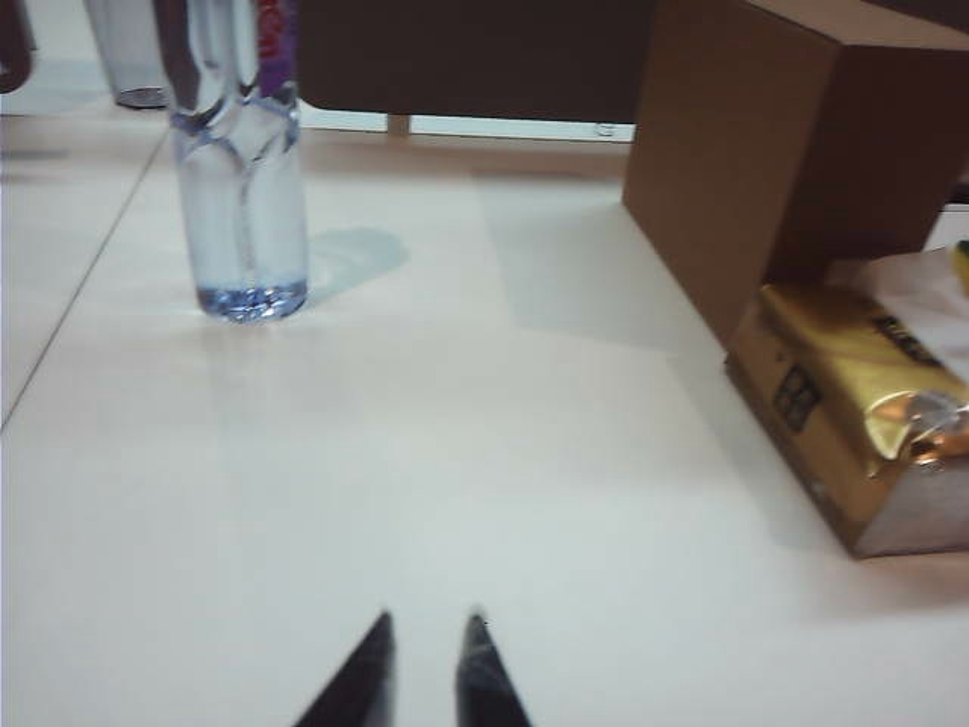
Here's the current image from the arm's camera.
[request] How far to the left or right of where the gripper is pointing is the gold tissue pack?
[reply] Probably 0.162 meters to the right.
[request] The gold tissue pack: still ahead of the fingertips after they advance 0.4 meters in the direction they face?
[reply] No.
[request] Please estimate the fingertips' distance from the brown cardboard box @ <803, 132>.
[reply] It's 0.319 meters.
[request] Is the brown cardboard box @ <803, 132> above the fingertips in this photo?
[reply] Yes.
